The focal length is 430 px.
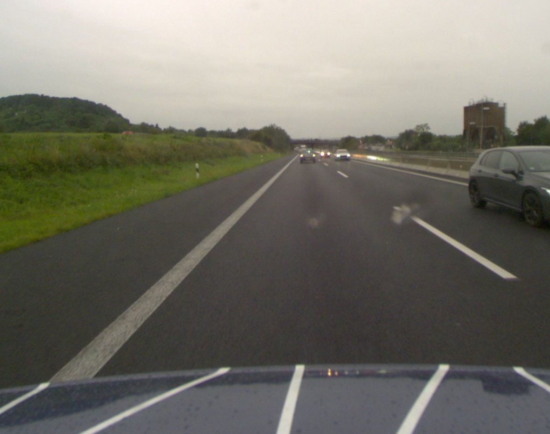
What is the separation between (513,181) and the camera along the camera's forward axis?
843 cm

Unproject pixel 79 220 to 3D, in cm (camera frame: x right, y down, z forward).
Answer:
(-473, 1, 1092)

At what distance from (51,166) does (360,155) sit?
43.5 metres

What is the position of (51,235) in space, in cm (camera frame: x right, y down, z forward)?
(-456, 31, 928)

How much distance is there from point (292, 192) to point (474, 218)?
7.88 m

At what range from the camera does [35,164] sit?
1618cm

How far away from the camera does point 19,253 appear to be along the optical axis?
26.1 ft

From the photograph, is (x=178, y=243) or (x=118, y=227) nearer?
(x=178, y=243)

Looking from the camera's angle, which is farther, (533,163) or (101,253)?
(533,163)

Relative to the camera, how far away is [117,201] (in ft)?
47.6

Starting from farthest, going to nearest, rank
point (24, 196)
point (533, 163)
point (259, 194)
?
point (259, 194) → point (24, 196) → point (533, 163)

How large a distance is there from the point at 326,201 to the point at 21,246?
26.9ft

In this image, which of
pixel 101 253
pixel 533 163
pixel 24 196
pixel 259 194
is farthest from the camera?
pixel 259 194

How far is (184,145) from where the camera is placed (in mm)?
39036

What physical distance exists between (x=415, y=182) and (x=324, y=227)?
35.8ft

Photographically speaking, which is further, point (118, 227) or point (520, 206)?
point (118, 227)

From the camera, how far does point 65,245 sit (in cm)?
852

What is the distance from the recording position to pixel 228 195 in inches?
635

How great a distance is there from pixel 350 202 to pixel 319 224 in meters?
3.49

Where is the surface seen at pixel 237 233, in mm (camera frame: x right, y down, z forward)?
(-716, 288, 8823)

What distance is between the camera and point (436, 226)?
28.6 feet

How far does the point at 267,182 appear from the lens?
2170 centimetres

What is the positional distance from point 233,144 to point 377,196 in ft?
166
